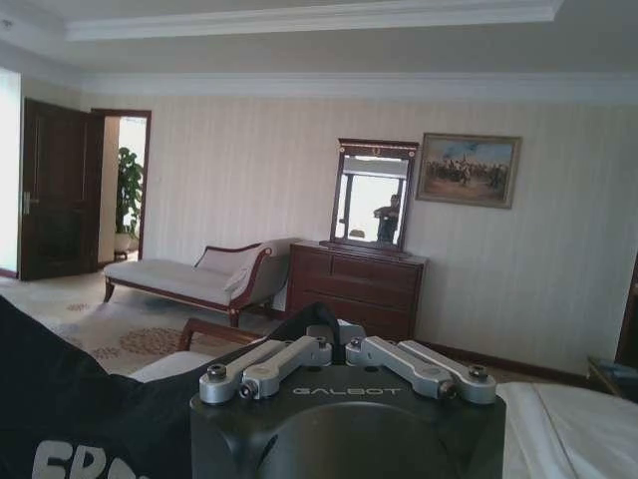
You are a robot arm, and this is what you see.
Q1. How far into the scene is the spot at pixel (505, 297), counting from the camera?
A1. Looks like 331cm.

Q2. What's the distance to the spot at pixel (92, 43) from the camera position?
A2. Roughly 345cm.

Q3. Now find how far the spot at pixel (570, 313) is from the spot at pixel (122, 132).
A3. About 541cm.

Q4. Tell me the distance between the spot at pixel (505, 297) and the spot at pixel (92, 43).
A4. They're about 426cm apart.

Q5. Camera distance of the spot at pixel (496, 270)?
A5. Depth: 332cm.

